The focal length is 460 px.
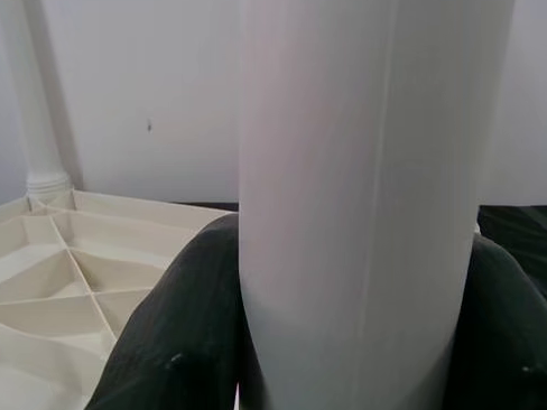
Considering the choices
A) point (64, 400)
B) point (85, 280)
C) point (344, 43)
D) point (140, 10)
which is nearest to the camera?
point (344, 43)

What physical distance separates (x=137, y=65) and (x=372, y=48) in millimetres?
582

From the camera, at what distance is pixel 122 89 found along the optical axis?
594mm

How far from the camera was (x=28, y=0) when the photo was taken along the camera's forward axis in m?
0.56

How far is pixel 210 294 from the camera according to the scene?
6.2 cm

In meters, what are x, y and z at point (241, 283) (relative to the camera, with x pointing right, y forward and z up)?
(-0.005, 0.066, -0.011)

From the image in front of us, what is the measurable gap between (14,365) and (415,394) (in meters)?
0.33

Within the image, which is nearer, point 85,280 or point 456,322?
point 456,322

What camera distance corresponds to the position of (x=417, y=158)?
0.05m

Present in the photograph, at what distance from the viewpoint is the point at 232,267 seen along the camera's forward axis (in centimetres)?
6.8

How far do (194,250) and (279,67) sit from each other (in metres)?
0.03

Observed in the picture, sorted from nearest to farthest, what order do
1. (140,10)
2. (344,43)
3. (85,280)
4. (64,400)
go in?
(344,43), (64,400), (85,280), (140,10)

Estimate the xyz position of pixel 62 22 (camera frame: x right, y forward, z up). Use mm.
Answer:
(-264, 568, 228)

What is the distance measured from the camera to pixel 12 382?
303 mm

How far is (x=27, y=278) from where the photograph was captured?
1.352 ft

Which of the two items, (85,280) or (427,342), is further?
(85,280)

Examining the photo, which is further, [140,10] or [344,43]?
[140,10]

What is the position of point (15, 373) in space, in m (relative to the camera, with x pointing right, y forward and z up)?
(-0.172, 0.311, -0.112)

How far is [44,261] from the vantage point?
0.43m

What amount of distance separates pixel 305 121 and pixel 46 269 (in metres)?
0.43

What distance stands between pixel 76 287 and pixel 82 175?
10.29 inches

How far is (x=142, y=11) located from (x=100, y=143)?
184 mm

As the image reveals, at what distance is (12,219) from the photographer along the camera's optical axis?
1.732 ft
